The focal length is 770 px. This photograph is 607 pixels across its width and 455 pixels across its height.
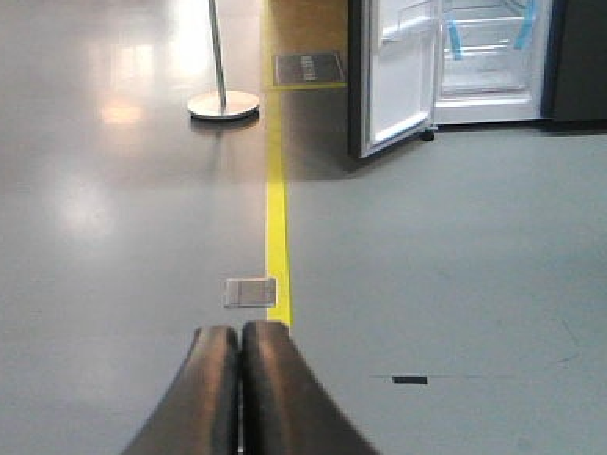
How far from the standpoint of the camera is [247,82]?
3183mm

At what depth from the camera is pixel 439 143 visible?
2.507 m

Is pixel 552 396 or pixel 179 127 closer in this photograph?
pixel 552 396

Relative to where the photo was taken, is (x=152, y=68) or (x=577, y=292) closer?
(x=577, y=292)

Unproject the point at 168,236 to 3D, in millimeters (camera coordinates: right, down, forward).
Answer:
(-358, 24, 2036)

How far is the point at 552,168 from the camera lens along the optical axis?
2317mm

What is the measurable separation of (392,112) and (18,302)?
1217mm

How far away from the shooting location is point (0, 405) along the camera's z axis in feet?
4.824

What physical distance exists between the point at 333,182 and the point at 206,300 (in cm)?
67.7

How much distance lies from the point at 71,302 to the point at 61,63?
6.981 ft

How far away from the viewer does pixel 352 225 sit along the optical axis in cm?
205.3

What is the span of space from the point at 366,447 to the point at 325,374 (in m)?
1.467

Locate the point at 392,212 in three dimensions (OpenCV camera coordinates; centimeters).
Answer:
(23.8, -4.0, 210.9)

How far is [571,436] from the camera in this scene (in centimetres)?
138.0

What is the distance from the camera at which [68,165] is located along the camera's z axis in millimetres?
2480

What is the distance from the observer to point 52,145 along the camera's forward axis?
104.11 inches

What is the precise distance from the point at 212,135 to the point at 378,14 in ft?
2.650

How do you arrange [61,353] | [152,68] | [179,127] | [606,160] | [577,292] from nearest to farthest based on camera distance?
1. [61,353]
2. [577,292]
3. [606,160]
4. [179,127]
5. [152,68]

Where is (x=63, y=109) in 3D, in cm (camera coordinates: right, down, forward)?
(-94.9, -46.8, 298.6)

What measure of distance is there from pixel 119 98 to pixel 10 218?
1048mm

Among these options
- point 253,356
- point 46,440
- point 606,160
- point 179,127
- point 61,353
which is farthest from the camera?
point 179,127

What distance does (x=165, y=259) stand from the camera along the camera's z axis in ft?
6.322

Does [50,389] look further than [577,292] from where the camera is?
No
